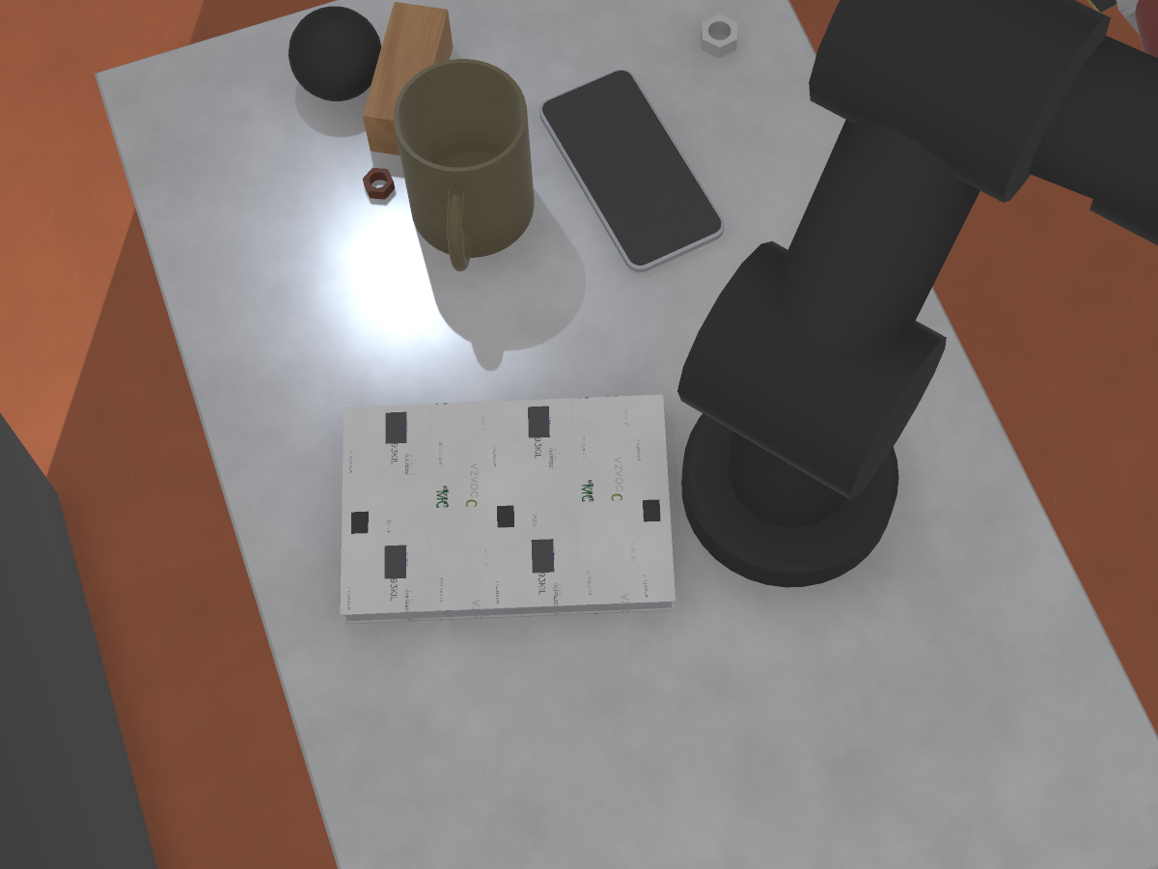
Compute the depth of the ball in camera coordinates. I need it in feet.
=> roughly 4.3 ft
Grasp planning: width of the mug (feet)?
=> roughly 0.3 ft
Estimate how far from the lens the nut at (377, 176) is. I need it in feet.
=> roughly 4.4 ft
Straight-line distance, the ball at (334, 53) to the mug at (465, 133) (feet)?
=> roughly 0.3 ft
